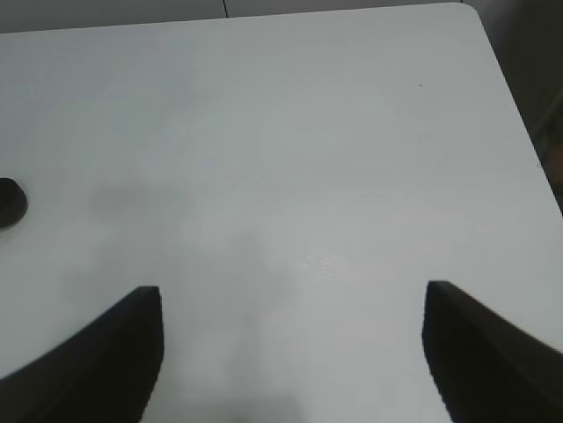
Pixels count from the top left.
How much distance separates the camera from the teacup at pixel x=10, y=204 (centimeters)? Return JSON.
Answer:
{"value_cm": 40.6}
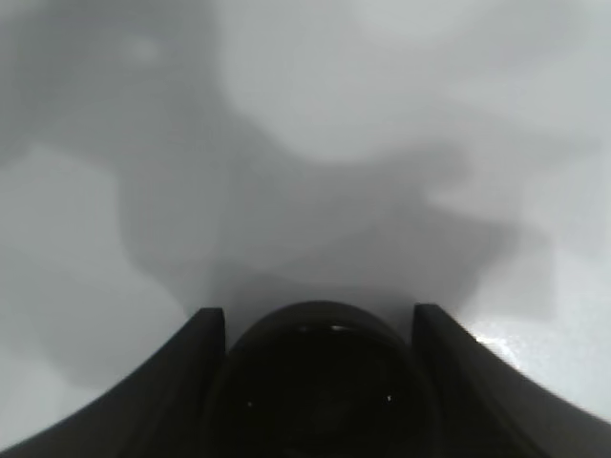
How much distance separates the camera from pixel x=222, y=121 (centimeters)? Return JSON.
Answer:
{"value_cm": 12.4}
